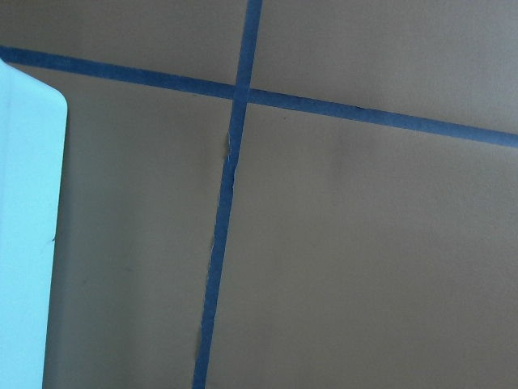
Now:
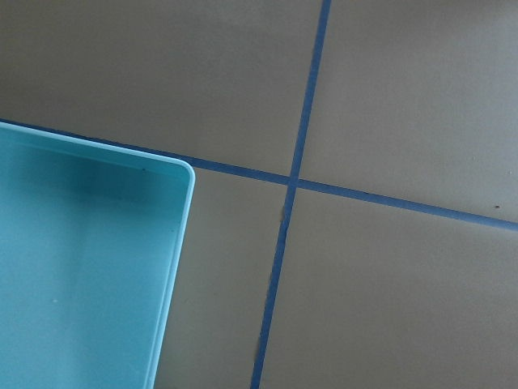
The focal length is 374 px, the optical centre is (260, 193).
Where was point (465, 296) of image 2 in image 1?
[506, 257]
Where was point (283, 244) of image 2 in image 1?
[230, 192]
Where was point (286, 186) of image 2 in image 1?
[230, 101]
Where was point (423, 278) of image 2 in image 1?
[445, 234]
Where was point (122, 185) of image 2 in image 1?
out of view
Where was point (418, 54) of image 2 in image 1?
out of view
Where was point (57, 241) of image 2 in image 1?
out of view
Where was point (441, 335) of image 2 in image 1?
[467, 312]
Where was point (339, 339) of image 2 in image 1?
[319, 325]
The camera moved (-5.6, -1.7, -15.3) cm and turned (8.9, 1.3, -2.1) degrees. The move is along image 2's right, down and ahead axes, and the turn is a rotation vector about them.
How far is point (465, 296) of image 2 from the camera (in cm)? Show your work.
In image 1: (506, 257)
Lens distortion: small
Corrected for the turn = (506, 257) rotated by (-8.9, -1.3, 2.1) degrees = (500, 327)
Parallax in x = 500 - 465 = 35 px
Pixels from centre = 500 - 260 = 240 px
Depth = (focal length * move right - pixels from centre * move ahead) / parallax = (374 * (-5.6) - 240 * (-15.3)) / 35 = (-2094.4 - (-3672)) / 35 = 1577.6 / 35 = 45.1 cm
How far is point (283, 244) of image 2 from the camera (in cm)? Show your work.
In image 1: (230, 192)
Lens distortion: small
Corrected for the turn = (230, 192) rotated by (-8.9, -1.3, 2.1) degrees = (220, 249)
Parallax in x = 220 - 283 = -63 px
Pixels from centre = 220 - 260 = -40 px
Depth = (focal length * move right - pixels from centre * move ahead) / parallax = (374 * (-5.6) - (-40) * (-15.3)) / (-63) = (-2094.4 - 612) / (-63) = -2706.4 / (-63) = 43.0 cm
